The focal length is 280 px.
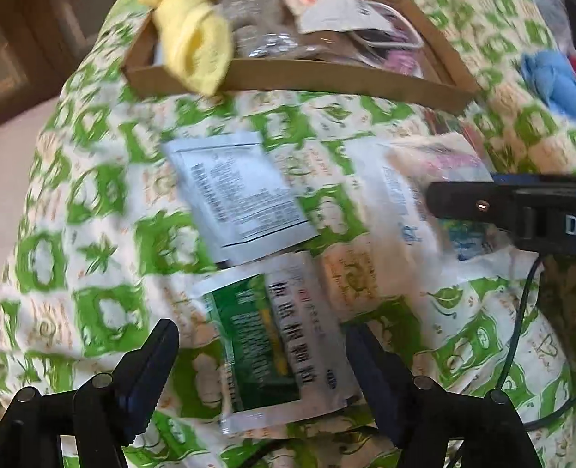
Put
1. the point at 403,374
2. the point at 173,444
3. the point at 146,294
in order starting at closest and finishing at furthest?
1. the point at 403,374
2. the point at 173,444
3. the point at 146,294

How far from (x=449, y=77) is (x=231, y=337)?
305mm

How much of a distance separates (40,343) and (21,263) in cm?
5.5

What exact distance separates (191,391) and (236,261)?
0.210 feet

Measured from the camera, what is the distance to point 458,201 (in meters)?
0.120

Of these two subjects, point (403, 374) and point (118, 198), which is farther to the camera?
point (118, 198)

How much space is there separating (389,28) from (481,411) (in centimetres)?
23.4

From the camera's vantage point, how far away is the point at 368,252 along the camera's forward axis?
0.154 meters

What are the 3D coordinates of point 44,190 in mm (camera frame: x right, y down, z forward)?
(-169, -35, 144)

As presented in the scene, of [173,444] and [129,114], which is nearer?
[173,444]

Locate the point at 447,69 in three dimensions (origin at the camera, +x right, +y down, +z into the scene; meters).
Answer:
(0.170, -0.173, 0.228)

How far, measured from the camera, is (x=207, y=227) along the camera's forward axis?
0.133 metres

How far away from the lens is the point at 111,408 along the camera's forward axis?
5.8 cm

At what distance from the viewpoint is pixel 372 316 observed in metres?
0.142

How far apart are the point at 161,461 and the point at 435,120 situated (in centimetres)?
29.7

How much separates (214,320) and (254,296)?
0.075ft

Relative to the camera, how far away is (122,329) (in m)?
0.120

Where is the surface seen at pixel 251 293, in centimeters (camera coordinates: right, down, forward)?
(-1.7, 2.8, 13.4)

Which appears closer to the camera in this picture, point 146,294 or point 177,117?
point 146,294

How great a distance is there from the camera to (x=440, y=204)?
5.17 inches

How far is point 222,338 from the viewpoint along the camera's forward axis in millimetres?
124

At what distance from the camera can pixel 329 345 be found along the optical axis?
0.129 metres

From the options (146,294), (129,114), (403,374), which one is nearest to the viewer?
(403,374)
